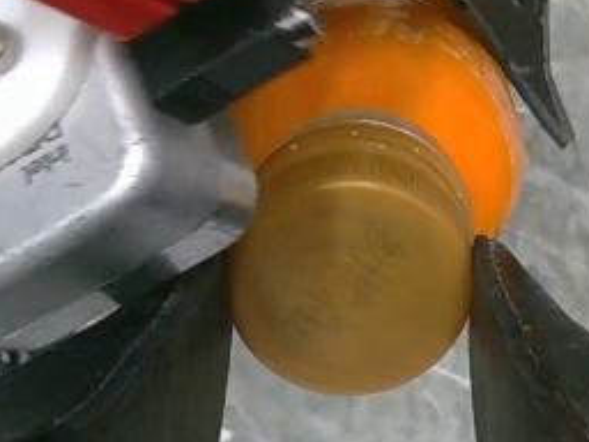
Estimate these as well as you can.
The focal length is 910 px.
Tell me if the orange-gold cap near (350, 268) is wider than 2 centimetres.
yes
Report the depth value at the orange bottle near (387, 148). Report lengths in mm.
142 millimetres
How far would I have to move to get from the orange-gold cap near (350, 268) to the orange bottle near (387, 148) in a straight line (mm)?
20 millimetres
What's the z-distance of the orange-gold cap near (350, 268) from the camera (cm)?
13.7 centimetres
